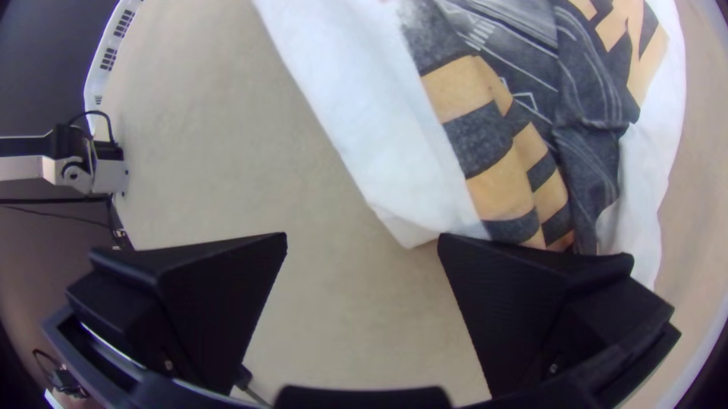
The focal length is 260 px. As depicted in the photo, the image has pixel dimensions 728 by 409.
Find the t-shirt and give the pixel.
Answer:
(394, 174)

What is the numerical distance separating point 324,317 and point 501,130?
0.567 feet

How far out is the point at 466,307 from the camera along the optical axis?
0.082m

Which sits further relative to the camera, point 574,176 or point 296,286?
point 296,286

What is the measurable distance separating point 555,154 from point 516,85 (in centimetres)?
4.1

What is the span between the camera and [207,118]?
206mm

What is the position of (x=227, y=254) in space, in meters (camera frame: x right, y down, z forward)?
(-0.039, 0.023, 0.064)

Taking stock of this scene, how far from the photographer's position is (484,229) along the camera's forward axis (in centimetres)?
8.1

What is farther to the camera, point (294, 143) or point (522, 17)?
point (294, 143)

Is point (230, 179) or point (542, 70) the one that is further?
point (230, 179)

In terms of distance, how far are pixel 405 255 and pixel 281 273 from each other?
3.77 inches

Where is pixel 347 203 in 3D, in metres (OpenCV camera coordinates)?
(-0.011, 0.019, 0.167)

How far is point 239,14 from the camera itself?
0.200 metres

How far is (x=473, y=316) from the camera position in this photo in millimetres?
77

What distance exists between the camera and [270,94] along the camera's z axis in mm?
185

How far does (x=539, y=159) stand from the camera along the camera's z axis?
89 millimetres

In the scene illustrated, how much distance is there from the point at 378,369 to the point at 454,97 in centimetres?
19.6

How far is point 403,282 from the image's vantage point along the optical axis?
0.513 ft
